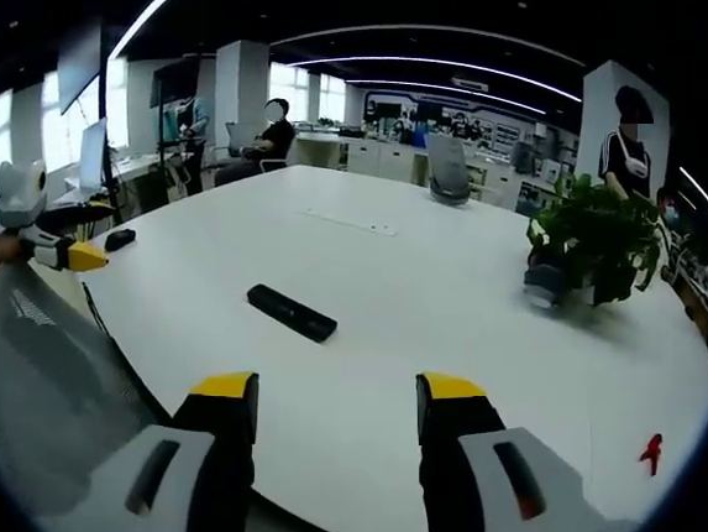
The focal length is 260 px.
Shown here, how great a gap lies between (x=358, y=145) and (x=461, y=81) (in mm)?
3346

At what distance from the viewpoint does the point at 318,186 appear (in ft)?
3.27

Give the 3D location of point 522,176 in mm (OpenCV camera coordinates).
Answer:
(1764, -905, 2184)

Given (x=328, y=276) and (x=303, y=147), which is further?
(x=303, y=147)

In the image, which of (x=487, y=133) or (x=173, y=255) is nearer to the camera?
(x=173, y=255)

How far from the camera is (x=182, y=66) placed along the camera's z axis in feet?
3.88

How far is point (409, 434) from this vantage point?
0.23 metres

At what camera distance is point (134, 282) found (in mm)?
384

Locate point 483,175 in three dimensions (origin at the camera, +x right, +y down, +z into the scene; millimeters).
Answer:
(1323, -899, 2287)

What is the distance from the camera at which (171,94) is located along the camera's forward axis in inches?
49.78

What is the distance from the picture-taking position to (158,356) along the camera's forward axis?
267mm

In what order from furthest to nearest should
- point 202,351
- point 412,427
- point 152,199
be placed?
point 152,199 → point 202,351 → point 412,427

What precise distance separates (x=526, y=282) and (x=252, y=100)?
4.42 metres

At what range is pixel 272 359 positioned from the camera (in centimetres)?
30.6

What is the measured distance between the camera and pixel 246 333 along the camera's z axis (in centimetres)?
33.7

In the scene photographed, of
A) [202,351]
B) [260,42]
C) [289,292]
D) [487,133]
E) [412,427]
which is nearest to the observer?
[412,427]

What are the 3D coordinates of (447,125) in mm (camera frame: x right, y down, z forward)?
(1905, -2746, 4389)

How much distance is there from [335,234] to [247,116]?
12.950 ft

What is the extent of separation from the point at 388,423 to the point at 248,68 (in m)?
4.59

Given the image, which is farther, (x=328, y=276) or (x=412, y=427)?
(x=328, y=276)

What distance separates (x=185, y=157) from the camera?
1.95 meters

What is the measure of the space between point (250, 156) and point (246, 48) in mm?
2423

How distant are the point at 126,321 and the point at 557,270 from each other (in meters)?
0.77
